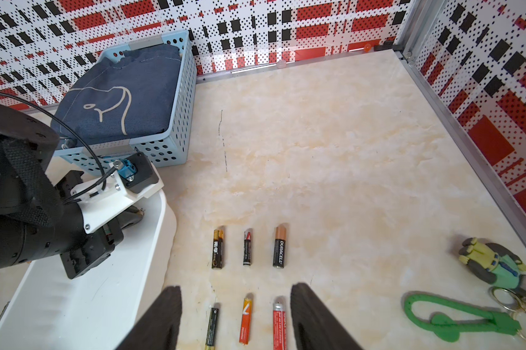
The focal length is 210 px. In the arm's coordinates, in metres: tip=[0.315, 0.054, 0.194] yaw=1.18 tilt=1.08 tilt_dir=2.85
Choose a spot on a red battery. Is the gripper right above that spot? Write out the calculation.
Red battery: pixel (279, 326)
Spot straight below the gripper: (262, 323)
Offset right in the picture ≈ 0.020 m
Offset up in the picture ≈ -0.003 m
Picture right, in the arm's axes = (cos(yaw), sin(yaw)) = (cos(1.18), sin(1.18)) = (0.381, 0.925)
Picture up, in the arm's axes = (-sin(yaw), cos(yaw)) = (-0.925, 0.381)
Move = offset right × picture right + offset up × picture up = 0.020 × (0.381, 0.925) + (-0.003) × (-0.925, 0.381) = (0.010, 0.017) m
Goal = tip + move = (0.315, 0.054) + (0.010, 0.017) = (0.325, 0.071) m
Length of the move = √(0.010² + 0.017²) = 0.01972 m
Lined up (within 0.02 m)? 0.01972 < 0.02, so yes
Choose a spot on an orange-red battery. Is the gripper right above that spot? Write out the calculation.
Orange-red battery: pixel (246, 313)
Spot straight below the gripper: (262, 323)
Offset right in the picture ≈ -0.017 m
Offset up in the picture ≈ 0.009 m
Picture right, in the arm's axes = (cos(yaw), sin(yaw)) = (cos(1.18), sin(1.18)) = (0.381, 0.925)
Picture up, in the arm's axes = (-sin(yaw), cos(yaw)) = (-0.925, 0.381)
Move = offset right × picture right + offset up × picture up = -0.017 × (0.381, 0.925) + 0.009 × (-0.925, 0.381) = (-0.015, -0.012) m
Goal = tip + move = (0.315, 0.054) + (-0.015, -0.012) = (0.300, 0.042) m
Length of the move = √((-0.015)² + (-0.012)²) = 0.019 m
Lined up (within 0.02 m)? 0.019 < 0.02, so yes
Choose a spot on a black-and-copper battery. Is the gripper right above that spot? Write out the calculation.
Black-and-copper battery: pixel (217, 236)
Spot straight below the gripper: (262, 323)
Offset right in the picture ≈ -0.055 m
Offset up in the picture ≈ 0.096 m
Picture right, in the arm's axes = (cos(yaw), sin(yaw)) = (cos(1.18), sin(1.18)) = (0.381, 0.925)
Picture up, in the arm's axes = (-sin(yaw), cos(yaw)) = (-0.925, 0.381)
Move = offset right × picture right + offset up × picture up = -0.055 × (0.381, 0.925) + 0.096 × (-0.925, 0.381) = (-0.110, -0.014) m
Goal = tip + move = (0.315, 0.054) + (-0.110, -0.014) = (0.205, 0.040) m
Length of the move = √((-0.110)² + (-0.014)²) = 0.111 m
Lined up (within 0.02 m)? 0.111 ≥ 0.02, so no
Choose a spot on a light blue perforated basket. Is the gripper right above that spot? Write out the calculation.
Light blue perforated basket: pixel (164, 146)
Spot straight below the gripper: (262, 323)
Offset right in the picture ≈ -0.138 m
Offset up in the picture ≈ 0.225 m
Picture right, in the arm's axes = (cos(yaw), sin(yaw)) = (cos(1.18), sin(1.18)) = (0.381, 0.925)
Picture up, in the arm's axes = (-sin(yaw), cos(yaw)) = (-0.925, 0.381)
Move = offset right × picture right + offset up × picture up = -0.138 × (0.381, 0.925) + 0.225 × (-0.925, 0.381) = (-0.261, -0.042) m
Goal = tip + move = (0.315, 0.054) + (-0.261, -0.042) = (0.054, 0.012) m
Length of the move = √((-0.261)² + (-0.042)²) = 0.264 m
Lined up (within 0.02 m)? 0.264 ≥ 0.02, so no
